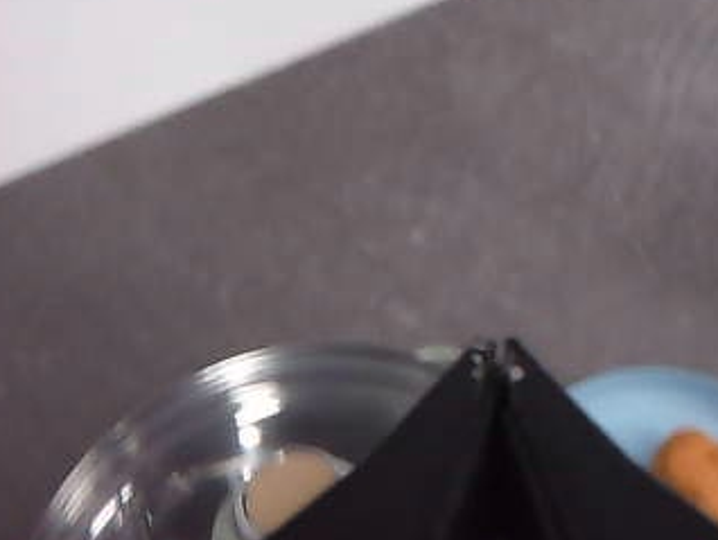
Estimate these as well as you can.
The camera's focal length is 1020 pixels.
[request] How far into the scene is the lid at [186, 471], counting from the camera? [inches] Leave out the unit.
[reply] 20.8
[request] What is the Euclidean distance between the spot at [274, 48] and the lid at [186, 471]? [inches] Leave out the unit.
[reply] 22.6
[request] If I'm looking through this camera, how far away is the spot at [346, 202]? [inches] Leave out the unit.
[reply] 33.9
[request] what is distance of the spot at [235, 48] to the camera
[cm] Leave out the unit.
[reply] 98.3
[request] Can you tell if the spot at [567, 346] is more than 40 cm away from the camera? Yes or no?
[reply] Yes.
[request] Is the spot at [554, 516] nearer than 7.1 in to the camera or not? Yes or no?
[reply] Yes.
